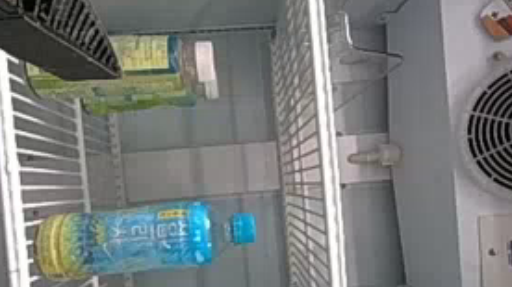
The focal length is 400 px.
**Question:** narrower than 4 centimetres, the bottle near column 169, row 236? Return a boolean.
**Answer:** false

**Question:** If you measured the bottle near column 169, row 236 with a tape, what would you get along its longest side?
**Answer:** about 8.2 inches

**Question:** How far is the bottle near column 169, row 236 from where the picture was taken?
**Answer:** about 14.9 inches

